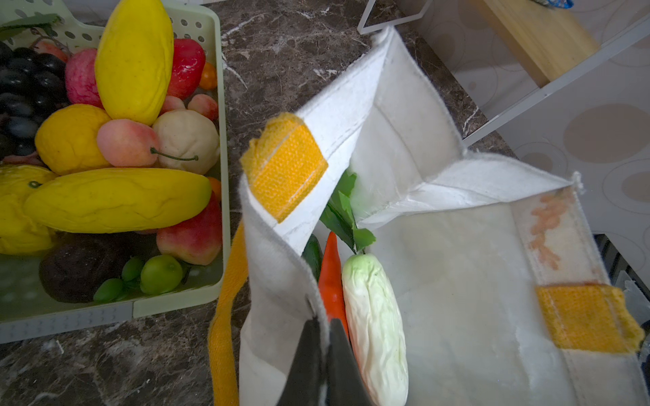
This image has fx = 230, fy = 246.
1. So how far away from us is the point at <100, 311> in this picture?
approximately 15.4 cm
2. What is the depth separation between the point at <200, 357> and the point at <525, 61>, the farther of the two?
approximately 4.9 cm
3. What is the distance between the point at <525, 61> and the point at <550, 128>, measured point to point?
approximately 30.0 cm
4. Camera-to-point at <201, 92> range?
approximately 29.9 cm
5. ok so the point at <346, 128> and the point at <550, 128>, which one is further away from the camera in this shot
the point at <550, 128>
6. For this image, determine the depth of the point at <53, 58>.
approximately 21.5 cm
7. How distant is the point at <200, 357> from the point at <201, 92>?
approximately 29.3 cm
